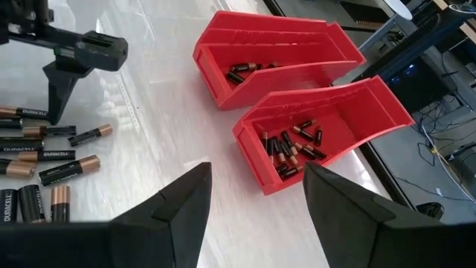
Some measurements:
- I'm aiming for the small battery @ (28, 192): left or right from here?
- Left.
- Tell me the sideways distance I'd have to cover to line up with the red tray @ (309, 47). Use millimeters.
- 138 mm right.
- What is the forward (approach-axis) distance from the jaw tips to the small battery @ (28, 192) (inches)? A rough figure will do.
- 3 in.
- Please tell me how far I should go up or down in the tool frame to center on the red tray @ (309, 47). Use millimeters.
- 45 mm up.
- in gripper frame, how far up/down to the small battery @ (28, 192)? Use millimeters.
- 65 mm down.
